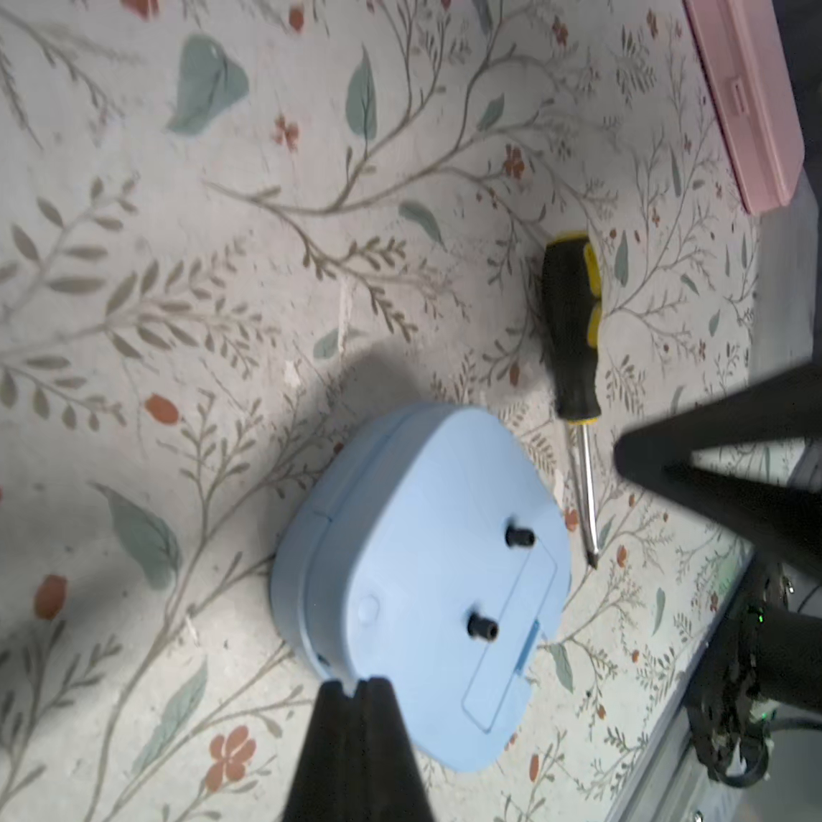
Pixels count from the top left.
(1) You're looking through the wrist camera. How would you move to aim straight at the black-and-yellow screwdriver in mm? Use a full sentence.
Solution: Getting the TCP in line with the black-and-yellow screwdriver takes 100 mm right and 47 mm up.
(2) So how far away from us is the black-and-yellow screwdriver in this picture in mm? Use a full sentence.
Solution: Looking through the camera, the black-and-yellow screwdriver is about 214 mm away.
